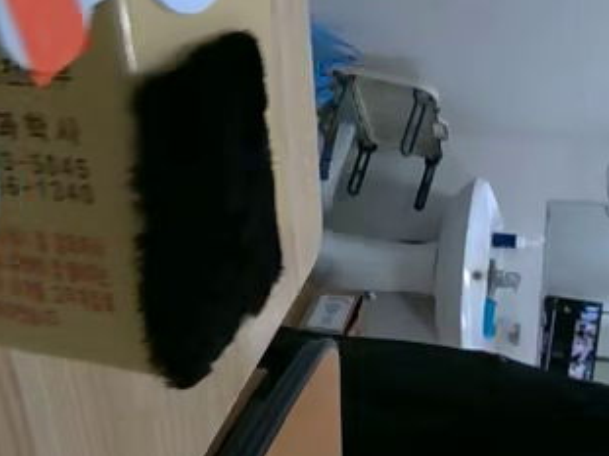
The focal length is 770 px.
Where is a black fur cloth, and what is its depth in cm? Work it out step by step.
Pixel: (210, 245)
Endpoints: (202, 45), (213, 360)
Span in the image = √((213 − 202)² + (360 − 45)²) = 315 px
Actual span ≈ 9.6 cm
Depth = focal length × actual span / span in the image = 770 × 9.6 / 315 = 23.5 cm
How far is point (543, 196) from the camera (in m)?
2.616
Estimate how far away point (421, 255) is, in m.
2.463
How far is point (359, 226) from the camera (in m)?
2.739
